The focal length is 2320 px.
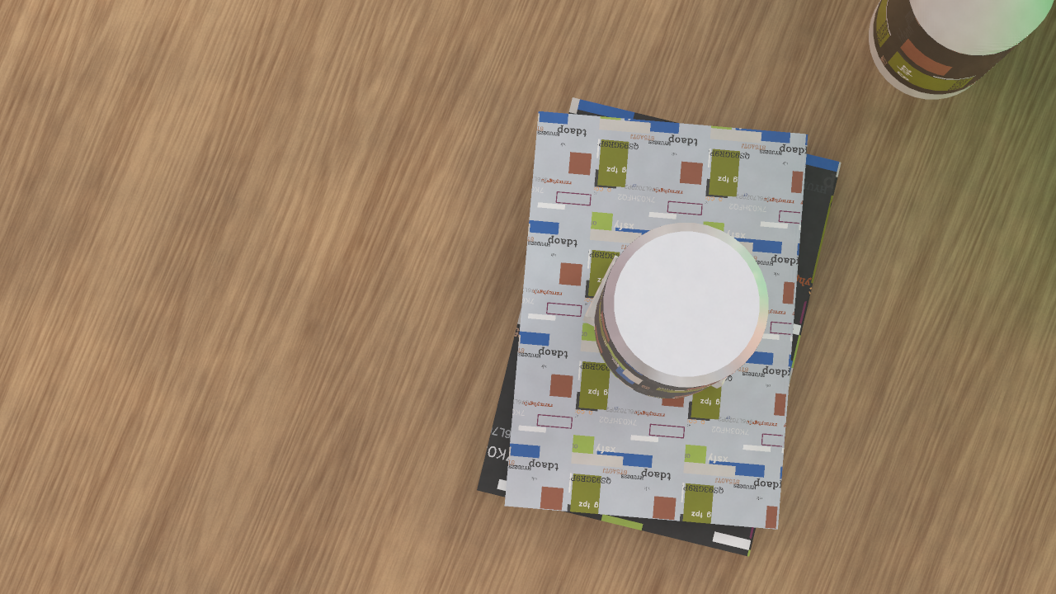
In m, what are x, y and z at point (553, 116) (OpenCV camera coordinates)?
(0.012, -0.084, 1.080)

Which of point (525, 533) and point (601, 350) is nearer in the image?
point (601, 350)

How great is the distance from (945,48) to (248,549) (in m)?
0.397

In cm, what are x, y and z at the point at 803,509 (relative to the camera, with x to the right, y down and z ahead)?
(13.1, 10.1, 109.9)

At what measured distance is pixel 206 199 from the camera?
1110 millimetres

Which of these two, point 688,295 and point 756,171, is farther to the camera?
point 756,171

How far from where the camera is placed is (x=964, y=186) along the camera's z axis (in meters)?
1.112

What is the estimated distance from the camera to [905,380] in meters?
1.104

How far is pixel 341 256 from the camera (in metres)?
1.108

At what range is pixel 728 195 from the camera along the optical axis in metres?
1.078

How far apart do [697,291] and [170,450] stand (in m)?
0.307

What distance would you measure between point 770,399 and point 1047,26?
0.231 metres

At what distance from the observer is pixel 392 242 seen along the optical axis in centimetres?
110.9

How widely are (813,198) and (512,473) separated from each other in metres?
0.191

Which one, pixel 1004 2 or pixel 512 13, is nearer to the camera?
pixel 1004 2

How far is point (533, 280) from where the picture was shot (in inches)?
42.28

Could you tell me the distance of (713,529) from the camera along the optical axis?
107.4 cm
